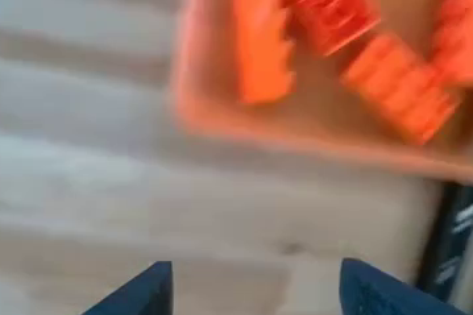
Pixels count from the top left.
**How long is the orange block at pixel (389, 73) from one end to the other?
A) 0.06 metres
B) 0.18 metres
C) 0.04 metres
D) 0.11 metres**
A

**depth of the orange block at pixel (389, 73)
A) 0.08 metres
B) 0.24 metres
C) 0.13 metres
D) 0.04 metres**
B

